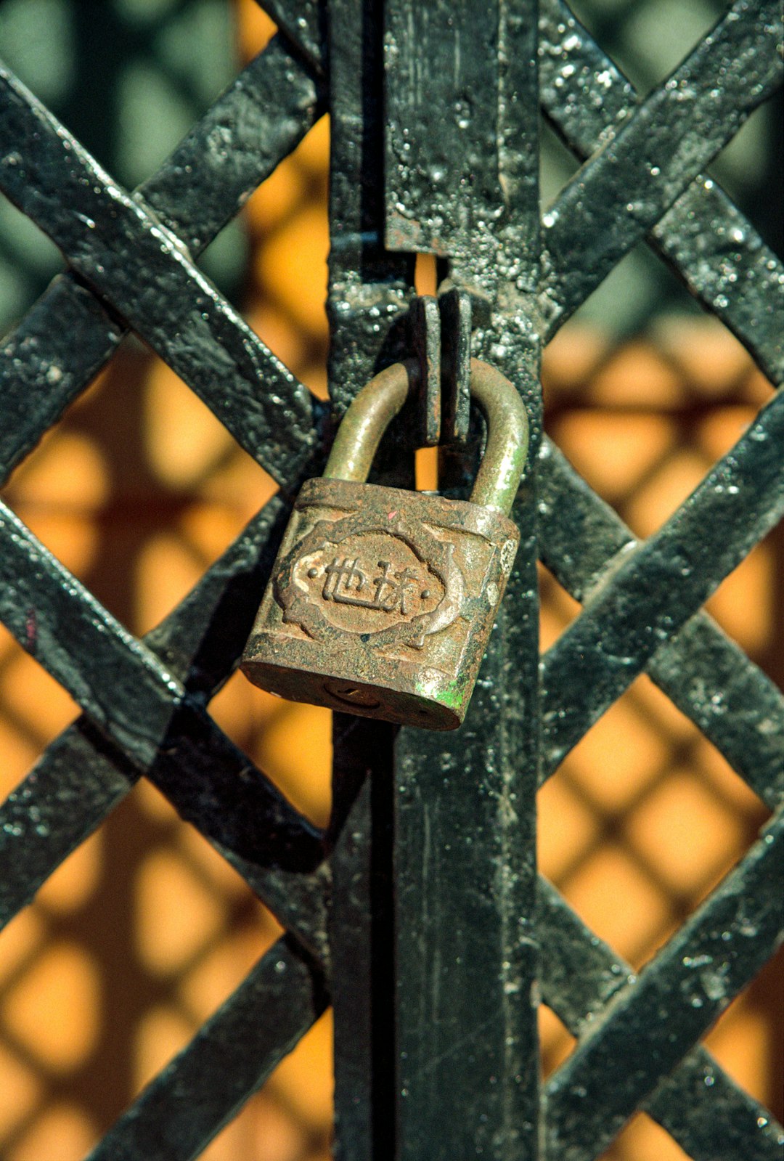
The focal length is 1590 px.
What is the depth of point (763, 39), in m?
0.364
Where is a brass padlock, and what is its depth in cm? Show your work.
Position in the image: (392, 571)
Edges: (332, 707), (486, 366)
Size in the image = √((486 − 332)² + (707 − 366)²) = 374 px
Actual size ≈ 7.0 cm
Depth = focal length × actual size / size in the image = 1590 × 7.0 / 374 = 29.8 cm
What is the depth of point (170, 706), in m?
0.359
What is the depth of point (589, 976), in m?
0.375
